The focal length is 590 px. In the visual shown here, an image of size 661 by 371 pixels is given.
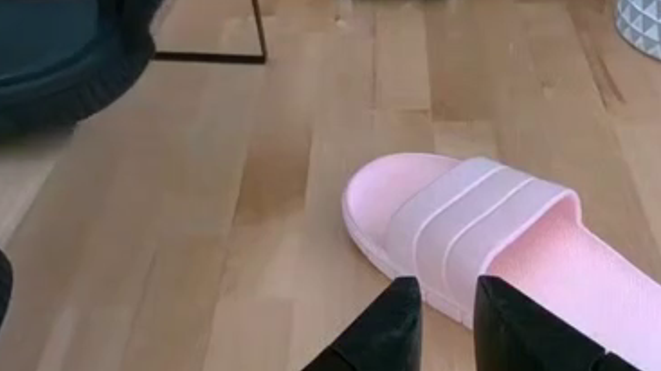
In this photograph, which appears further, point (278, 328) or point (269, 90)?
point (269, 90)

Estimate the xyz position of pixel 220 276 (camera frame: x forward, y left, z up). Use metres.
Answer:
(0.373, 0.067, -0.057)

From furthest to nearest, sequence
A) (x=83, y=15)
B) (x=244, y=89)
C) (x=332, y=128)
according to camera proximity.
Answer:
(x=244, y=89)
(x=332, y=128)
(x=83, y=15)

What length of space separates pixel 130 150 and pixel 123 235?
0.270ft

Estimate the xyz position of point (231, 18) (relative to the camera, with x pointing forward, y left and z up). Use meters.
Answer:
(0.568, 0.091, 0.157)

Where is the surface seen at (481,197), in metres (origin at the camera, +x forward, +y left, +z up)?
(0.326, -0.087, -0.007)

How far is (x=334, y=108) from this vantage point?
472 millimetres

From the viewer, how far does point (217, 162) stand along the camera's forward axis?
441 millimetres

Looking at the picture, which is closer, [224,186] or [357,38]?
[224,186]

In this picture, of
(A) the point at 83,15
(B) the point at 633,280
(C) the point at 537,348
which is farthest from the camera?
(B) the point at 633,280

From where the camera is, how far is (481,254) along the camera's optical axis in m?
0.294

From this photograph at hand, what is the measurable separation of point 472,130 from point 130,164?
25.7cm

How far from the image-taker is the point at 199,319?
35.4 cm

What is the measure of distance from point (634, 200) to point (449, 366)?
7.19 inches

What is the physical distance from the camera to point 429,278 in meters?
0.322

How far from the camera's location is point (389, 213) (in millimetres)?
349

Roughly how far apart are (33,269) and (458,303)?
268mm

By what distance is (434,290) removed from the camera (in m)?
0.325

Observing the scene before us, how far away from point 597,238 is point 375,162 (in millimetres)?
145

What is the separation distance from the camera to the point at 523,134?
436 mm

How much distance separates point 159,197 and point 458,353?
0.232 meters

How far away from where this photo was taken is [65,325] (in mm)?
360

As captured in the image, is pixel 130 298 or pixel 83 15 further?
pixel 130 298
